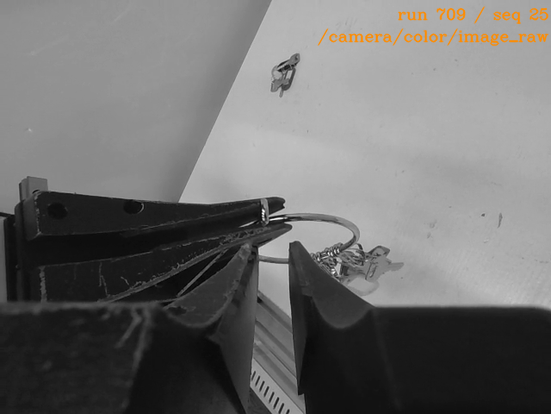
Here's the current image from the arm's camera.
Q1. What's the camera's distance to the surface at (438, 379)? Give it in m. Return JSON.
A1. {"value_m": 0.030}

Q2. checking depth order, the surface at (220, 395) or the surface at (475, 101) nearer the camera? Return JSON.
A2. {"value": "surface at (220, 395)"}

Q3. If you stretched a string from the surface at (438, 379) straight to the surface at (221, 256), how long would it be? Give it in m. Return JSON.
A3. {"value_m": 0.159}

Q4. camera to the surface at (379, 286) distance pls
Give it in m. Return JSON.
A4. {"value_m": 0.415}

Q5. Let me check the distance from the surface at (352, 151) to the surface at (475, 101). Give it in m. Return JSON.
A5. {"value_m": 0.167}

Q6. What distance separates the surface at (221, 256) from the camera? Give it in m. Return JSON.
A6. {"value_m": 0.182}

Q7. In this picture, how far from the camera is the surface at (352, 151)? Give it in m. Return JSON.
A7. {"value_m": 0.499}

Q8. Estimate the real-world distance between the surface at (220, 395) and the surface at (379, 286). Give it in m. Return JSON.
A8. {"value_m": 0.378}

